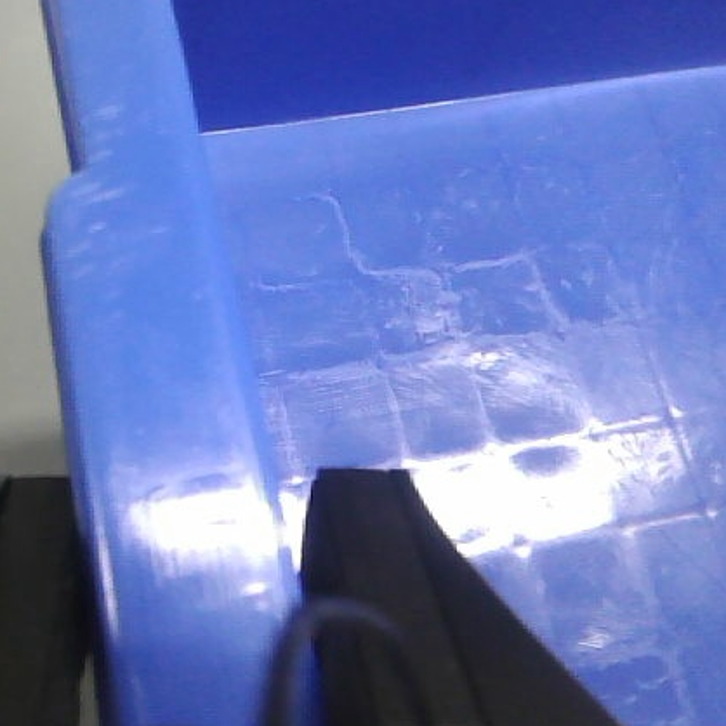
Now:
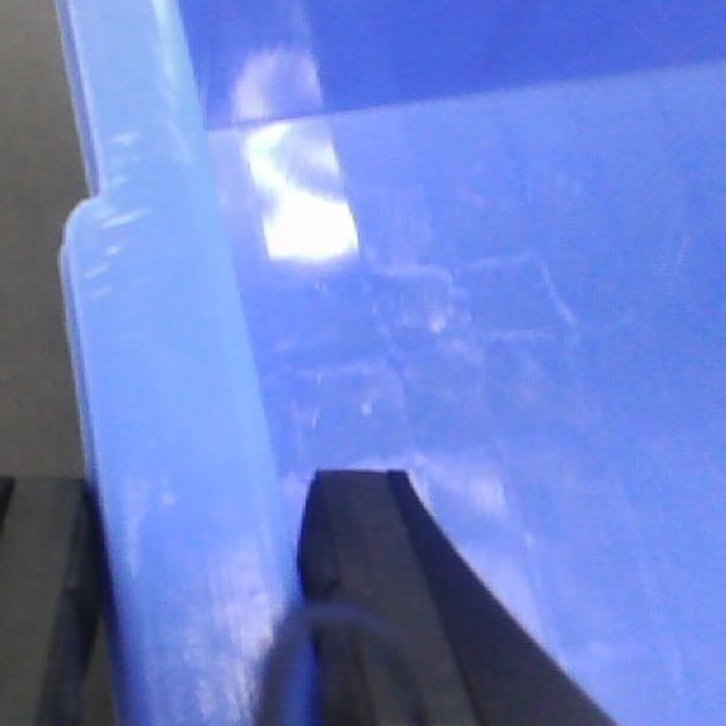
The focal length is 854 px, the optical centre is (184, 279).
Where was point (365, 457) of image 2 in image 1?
[353, 457]
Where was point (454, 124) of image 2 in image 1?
[442, 119]
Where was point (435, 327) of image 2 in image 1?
[424, 329]
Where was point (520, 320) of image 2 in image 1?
[508, 318]
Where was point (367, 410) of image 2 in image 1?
[356, 414]
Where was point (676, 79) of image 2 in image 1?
[665, 74]
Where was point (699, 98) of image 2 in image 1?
[687, 94]
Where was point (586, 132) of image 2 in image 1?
[575, 129]
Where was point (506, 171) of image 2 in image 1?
[495, 167]
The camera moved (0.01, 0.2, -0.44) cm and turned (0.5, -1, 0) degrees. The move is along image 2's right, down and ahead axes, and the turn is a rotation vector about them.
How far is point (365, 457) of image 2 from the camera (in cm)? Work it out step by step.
Match in image 1: (353, 457)
Lens distortion: small
Without the rotation = (353, 457) rotated by (-0.5, 1, 0) degrees = (369, 465)
Shift in y = 465 - 457 = 8 px, too small to triangulate
Estimated depth ~ 27.2 cm
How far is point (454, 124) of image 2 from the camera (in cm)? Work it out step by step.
Match in image 1: (442, 119)
Lens distortion: small
Without the rotation = (442, 119) rotated by (-0.5, 1, 0) degrees = (458, 126)
Shift in x = 458 - 454 = 4 px, too small to triangulate
Estimated depth ~ 31.5 cm
